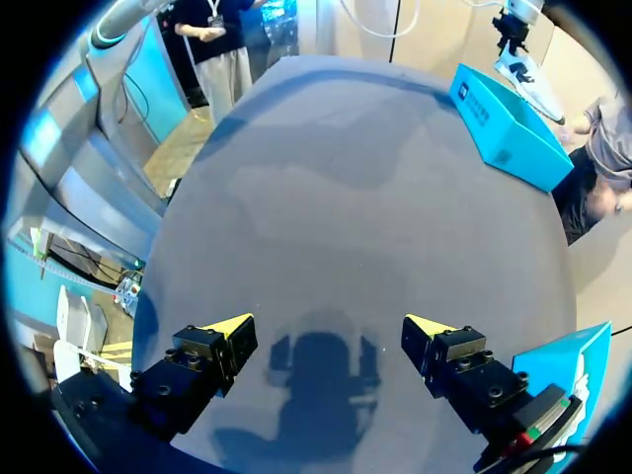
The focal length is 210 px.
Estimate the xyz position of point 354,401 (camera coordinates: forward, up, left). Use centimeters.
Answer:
(19.8, -19.3, -2.9)

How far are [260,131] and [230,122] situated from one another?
0.108 meters

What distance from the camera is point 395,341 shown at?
0.228 meters

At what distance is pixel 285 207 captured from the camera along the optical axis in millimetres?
300

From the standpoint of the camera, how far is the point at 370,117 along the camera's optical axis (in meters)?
0.397

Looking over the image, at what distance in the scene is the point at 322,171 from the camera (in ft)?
1.077

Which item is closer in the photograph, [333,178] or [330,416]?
[330,416]

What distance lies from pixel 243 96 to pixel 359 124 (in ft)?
1.206

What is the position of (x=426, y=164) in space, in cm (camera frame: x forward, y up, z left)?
(34.1, 14.8, -18.1)

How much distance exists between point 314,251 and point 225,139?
12.92 inches

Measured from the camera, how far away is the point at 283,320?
0.783 ft

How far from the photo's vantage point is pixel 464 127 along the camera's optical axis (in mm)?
410

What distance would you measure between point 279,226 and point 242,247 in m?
0.062

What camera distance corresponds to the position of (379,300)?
0.815ft

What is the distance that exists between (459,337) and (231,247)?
28.7 centimetres

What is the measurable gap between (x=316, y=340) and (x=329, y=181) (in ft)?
0.766

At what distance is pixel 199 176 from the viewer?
0.330 metres

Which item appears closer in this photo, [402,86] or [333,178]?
[333,178]

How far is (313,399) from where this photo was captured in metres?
0.199

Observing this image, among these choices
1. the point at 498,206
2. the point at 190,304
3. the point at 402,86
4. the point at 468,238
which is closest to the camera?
the point at 190,304

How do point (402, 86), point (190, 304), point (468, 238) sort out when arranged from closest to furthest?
point (190, 304), point (468, 238), point (402, 86)

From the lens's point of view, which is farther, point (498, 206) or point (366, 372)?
point (498, 206)

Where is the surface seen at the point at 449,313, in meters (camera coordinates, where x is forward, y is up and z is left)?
(0.239, -0.097, -0.164)
